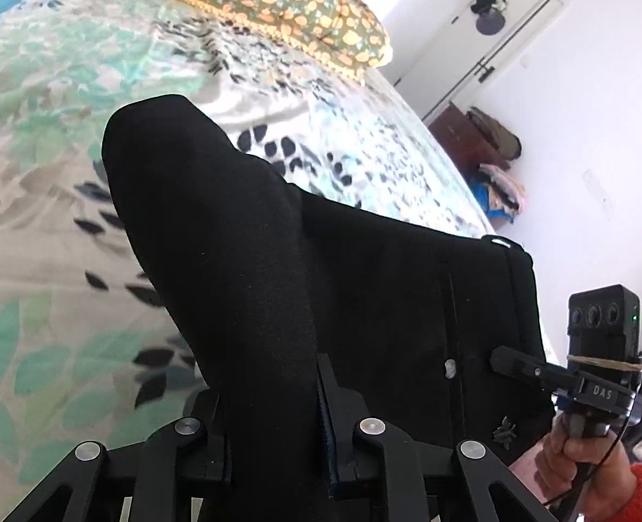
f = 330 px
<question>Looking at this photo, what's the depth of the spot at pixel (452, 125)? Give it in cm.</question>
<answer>It's 201.1 cm away.</answer>
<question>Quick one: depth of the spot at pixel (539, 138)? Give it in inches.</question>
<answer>It's roughly 77.0 in from the lens.</answer>
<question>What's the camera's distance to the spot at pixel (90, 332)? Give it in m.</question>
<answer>Close to 0.191 m.</answer>
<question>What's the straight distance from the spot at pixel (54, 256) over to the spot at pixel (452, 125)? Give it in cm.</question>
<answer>Around 231.8 cm, point to point.</answer>
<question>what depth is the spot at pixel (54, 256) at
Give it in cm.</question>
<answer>It's roughly 19.8 cm from the lens.</answer>
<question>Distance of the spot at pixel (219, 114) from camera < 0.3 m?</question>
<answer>Nope</answer>
